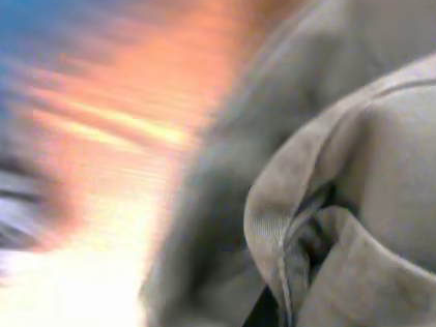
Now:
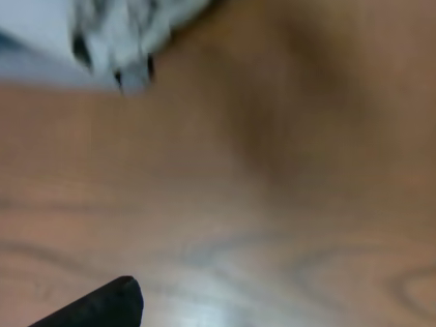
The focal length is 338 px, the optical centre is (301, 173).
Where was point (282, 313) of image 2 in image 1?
out of view
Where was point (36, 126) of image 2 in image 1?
out of view
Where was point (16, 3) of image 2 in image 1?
out of view
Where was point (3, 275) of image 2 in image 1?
out of view
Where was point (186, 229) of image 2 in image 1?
out of view
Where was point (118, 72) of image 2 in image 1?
out of view
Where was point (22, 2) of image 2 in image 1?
out of view
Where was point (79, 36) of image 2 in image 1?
out of view
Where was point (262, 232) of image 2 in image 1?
out of view
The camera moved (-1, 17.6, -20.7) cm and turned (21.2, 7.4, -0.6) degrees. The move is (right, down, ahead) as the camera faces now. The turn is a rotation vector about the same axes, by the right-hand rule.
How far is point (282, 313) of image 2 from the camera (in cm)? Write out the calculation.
Same point in image 1: out of view, so can't triangulate
Depth by eye ≈ 33.8 cm
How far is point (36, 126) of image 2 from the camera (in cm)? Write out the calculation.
Same point in image 1: out of view, so can't triangulate
Depth by eye ≈ 32.4 cm
